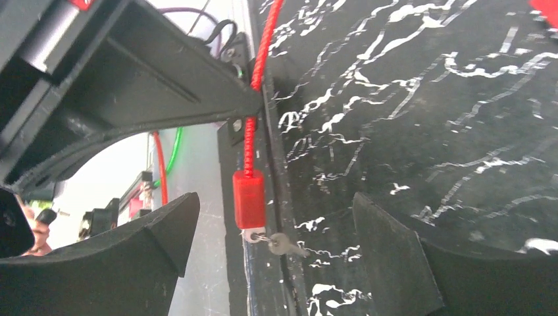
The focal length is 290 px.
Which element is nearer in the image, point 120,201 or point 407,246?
point 407,246

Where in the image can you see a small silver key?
(284, 244)

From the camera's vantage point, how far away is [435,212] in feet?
0.694

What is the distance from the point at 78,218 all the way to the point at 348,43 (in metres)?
1.061

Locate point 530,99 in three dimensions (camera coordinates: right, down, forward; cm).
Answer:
(15.8, -3.9, 17.8)

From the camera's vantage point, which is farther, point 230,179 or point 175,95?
point 230,179

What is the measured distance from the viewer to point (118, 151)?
1.115 m

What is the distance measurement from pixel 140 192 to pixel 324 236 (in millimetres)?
718

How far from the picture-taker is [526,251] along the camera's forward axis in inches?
6.63

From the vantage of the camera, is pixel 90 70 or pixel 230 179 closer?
pixel 90 70

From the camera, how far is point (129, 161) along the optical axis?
101.9cm

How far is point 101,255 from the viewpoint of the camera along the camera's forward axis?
69mm

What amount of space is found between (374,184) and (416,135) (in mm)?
55

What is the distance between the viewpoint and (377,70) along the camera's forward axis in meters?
0.270

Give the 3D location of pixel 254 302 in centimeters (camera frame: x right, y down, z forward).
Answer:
(-3.1, 17.9, 36.0)

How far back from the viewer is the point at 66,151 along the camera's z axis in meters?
0.122

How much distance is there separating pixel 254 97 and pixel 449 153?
0.499ft

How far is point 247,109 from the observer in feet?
0.519
